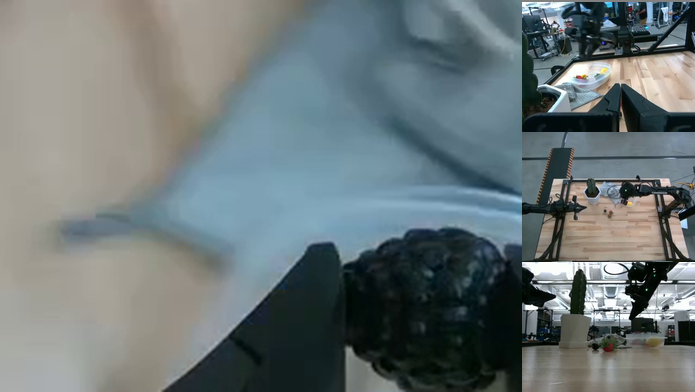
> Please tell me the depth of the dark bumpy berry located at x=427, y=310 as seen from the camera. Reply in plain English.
About 9.3 cm.
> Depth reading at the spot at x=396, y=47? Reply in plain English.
I'd estimate 23.6 cm.
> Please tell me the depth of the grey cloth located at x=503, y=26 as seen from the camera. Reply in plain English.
That's 20.6 cm.
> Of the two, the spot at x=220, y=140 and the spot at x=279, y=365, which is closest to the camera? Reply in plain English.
The nearer one is the spot at x=279, y=365.
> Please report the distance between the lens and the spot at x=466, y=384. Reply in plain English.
Close to 9.7 cm.
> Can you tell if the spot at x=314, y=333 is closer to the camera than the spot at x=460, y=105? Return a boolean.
true
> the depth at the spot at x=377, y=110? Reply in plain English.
The depth is 23.4 cm.
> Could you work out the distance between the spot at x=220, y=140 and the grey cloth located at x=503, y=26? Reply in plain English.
roughly 9.6 cm
